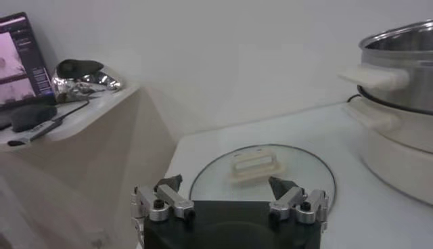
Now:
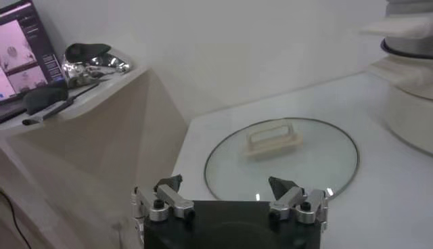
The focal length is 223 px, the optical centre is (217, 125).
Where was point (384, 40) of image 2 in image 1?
[359, 85]
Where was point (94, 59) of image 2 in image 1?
[85, 76]
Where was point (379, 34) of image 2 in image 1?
[353, 82]
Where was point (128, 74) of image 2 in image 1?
[119, 94]
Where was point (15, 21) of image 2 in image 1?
[7, 33]
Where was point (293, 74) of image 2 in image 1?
[280, 101]
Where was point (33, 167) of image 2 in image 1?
[11, 179]
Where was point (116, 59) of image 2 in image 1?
[107, 77]
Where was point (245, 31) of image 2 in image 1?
[236, 58]
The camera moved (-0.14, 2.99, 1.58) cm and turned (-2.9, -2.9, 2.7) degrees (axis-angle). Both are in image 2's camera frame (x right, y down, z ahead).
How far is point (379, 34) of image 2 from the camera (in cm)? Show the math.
Match in image 1: (353, 82)
Lens distortion: small
Corrected for the turn = (353, 82) rotated by (2.9, 2.9, -2.7) degrees = (368, 62)
Disparity in y = 62 - 34 = 28 px
Pixels from centre = 62 - 125 = -63 px
Depth = (focal length × move down - pixels from centre × move ahead) / disparity = (223 × 2.99 - (-63) × 1.58) / 28 = (666.77 - (-99.54)) / 28 = 766.31 / 28 = 27.4 cm
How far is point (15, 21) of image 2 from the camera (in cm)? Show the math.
Match in image 1: (7, 33)
Lens distortion: small
Corrected for the turn = (7, 33) rotated by (2.9, 2.9, -2.7) degrees = (19, 34)
Disparity in y = 34 - 21 = 13 px
Pixels from centre = 34 - 125 = -91 px
Depth = (focal length × move down - pixels from centre × move ahead) / disparity = (223 × 2.99 - (-91) × 1.58) / 13 = (666.77 - (-143.78)) / 13 = 810.55 / 13 = 62.3 cm
